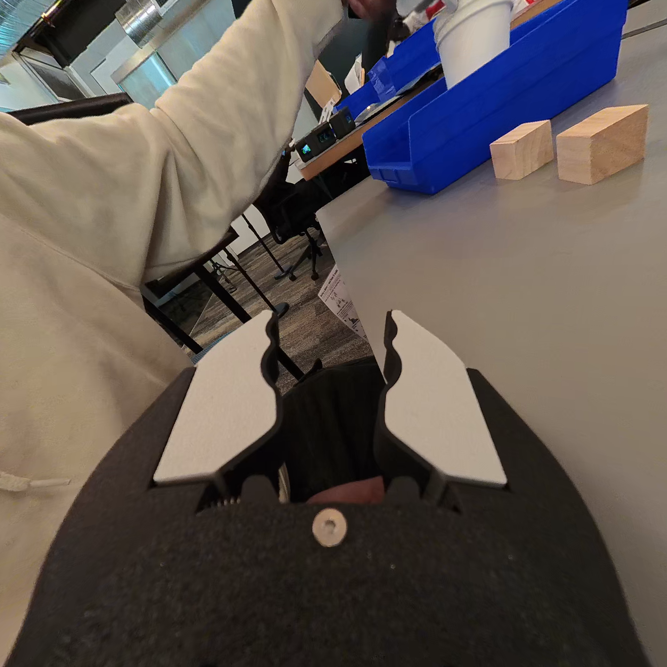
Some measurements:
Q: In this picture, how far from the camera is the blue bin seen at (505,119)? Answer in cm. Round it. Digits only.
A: 36
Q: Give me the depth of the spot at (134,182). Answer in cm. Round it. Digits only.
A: 30
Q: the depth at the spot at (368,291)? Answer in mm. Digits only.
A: 295
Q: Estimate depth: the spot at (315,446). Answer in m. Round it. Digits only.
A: 0.37
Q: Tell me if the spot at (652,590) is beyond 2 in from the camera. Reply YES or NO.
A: YES.
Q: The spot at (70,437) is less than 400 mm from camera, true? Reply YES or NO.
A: YES.
